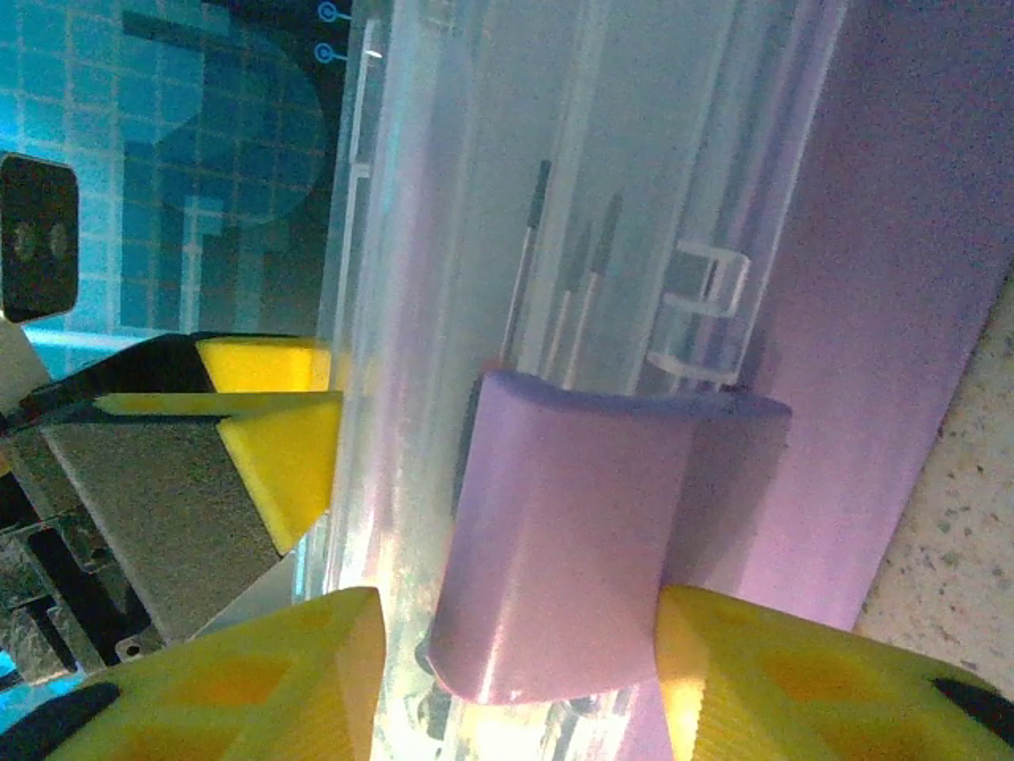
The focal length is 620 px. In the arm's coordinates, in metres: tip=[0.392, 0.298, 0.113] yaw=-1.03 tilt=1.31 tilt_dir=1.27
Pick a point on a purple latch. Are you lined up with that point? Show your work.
Purple latch: at (571, 539)
Where the gripper would land if lowered vertically: (518, 617)
Gap right in the picture ~ 0.014 m
Gap up in the picture ~ 0.010 m
Picture right, in the arm's axes = (cos(yaw), sin(yaw)) = (cos(-1.03), sin(-1.03)) = (0.515, -0.857)
Picture up, in the arm's axes = (-sin(yaw), cos(yaw)) = (0.857, 0.515)
Move = gap right * picture right + gap up * picture up = 0.014 * (0.515, -0.857) + 0.010 * (0.857, 0.515) = (0.016, -0.007) m
New position = tip + move = (0.392, 0.298) + (0.016, -0.007) = (0.408, 0.291) m
Length of the move = sqrt(0.016**2 + (-0.007)**2) = 0.017 m
Lined up (within 0.02 m)? 0.017 < 0.02, so yes
